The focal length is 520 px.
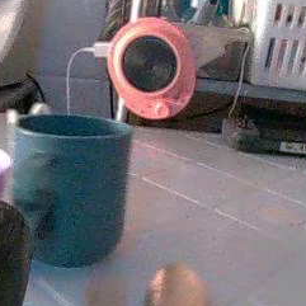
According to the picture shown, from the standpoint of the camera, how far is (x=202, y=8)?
87.5 cm

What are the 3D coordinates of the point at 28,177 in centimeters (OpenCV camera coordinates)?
(-7.4, 1.5, 30.7)

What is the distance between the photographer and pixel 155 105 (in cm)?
78.6

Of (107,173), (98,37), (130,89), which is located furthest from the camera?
(98,37)

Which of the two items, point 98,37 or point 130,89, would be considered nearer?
point 130,89

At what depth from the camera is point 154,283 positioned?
0.287 meters

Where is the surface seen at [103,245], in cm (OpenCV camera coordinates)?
(-3.3, 6.2, 33.7)

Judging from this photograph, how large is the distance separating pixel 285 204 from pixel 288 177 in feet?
0.369

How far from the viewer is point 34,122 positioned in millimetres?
350

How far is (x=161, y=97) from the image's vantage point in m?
0.782

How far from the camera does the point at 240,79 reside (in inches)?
32.08

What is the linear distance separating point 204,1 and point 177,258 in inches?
26.23

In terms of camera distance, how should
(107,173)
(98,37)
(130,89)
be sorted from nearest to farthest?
(107,173) < (130,89) < (98,37)

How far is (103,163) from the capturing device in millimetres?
315

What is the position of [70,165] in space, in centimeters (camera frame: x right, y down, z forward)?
(-4.9, 0.8, 30.4)

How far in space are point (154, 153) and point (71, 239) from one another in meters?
0.358

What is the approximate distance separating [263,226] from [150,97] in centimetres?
37.0

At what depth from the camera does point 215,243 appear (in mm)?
409

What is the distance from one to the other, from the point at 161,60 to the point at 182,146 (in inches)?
5.35

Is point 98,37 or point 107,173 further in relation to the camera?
point 98,37

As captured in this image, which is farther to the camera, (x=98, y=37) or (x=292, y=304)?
(x=98, y=37)

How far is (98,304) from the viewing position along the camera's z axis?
292 mm

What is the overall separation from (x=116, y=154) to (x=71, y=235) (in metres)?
0.058
